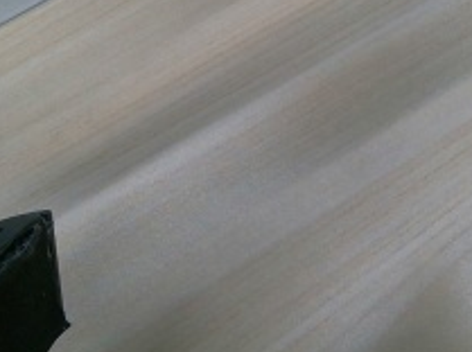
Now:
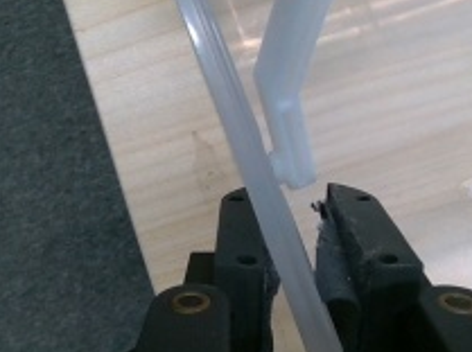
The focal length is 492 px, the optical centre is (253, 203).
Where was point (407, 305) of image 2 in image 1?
on the gripper
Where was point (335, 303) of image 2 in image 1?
on the gripper
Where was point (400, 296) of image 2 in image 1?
on the gripper
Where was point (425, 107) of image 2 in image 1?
out of view
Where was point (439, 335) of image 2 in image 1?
on the gripper
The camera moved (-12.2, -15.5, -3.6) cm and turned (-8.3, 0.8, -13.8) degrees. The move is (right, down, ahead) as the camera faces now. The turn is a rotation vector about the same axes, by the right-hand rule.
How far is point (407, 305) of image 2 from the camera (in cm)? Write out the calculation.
Same point in image 1: it moves with the camera, so can't triangulate
Estimated depth ≈ 7.8 cm
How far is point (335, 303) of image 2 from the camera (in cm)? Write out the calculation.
Same point in image 1: it moves with the camera, so can't triangulate
Estimated depth ≈ 8.3 cm
